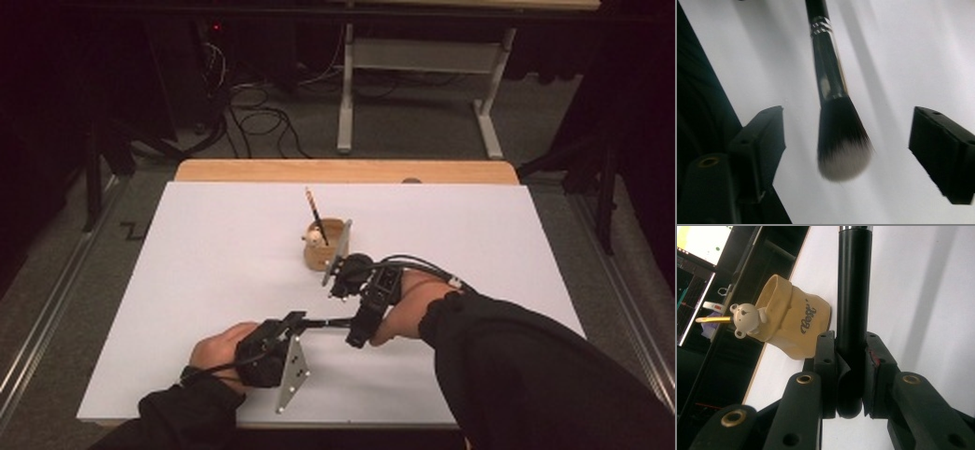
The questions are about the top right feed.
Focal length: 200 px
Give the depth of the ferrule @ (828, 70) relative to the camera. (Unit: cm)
9.8 cm
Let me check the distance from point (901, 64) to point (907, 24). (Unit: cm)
3.8 cm
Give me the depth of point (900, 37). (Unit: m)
0.195 m
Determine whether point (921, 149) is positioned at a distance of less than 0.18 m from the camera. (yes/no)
Yes
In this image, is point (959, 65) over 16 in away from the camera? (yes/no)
No
